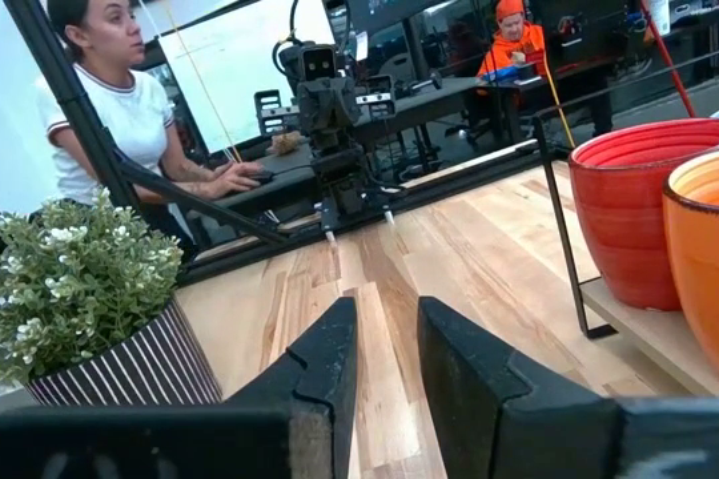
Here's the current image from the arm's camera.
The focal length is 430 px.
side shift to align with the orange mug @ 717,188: right 0.169 m
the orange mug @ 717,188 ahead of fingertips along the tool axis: 0.110 m
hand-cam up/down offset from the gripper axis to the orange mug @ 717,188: up 0.006 m
